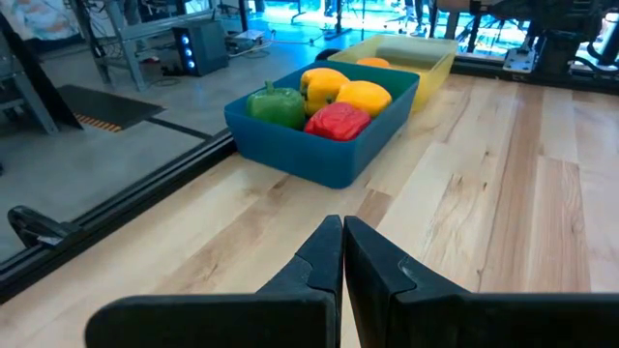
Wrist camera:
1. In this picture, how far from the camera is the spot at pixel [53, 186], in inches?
72.5 inches.
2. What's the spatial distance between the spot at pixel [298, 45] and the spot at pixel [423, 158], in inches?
166.7 inches.
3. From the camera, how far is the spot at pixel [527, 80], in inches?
24.4 inches.
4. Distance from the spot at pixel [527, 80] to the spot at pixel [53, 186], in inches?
91.8 inches.
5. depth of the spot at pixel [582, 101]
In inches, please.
21.2 inches.
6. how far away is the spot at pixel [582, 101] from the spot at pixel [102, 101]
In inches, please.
134.4 inches.
